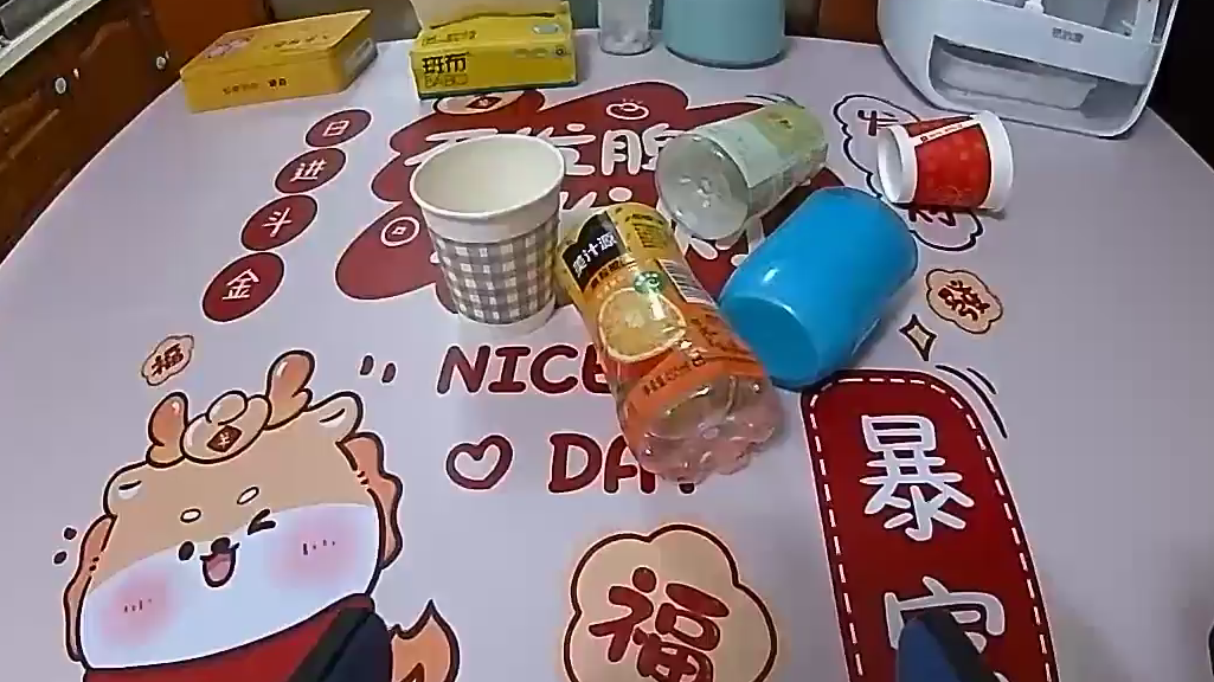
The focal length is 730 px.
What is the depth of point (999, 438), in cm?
33.2
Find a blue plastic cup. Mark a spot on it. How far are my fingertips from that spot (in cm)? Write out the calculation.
Where the fingertips would meet: at (633, 615), depth ≈ 13.1 cm
Blue plastic cup: at (814, 287), depth ≈ 31.9 cm
Forward = object depth - fingertip depth = 31.9 - 13.1 = 18.8 cm
Right of the fingertips ≈ 8.1 cm
Down from the fingertips ≈ -9.7 cm
Total distance = √(forward² + right² + down²) = √(18.8² + 8.1² + (-9.7)²) = 22.7 cm
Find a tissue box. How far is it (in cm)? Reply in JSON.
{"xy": [300, 57], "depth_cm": 54.9}
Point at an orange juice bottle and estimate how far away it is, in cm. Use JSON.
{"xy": [695, 399], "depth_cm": 27.1}
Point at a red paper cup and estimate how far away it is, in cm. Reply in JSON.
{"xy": [932, 165], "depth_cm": 41.7}
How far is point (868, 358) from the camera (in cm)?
36.5
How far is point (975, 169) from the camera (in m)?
0.414
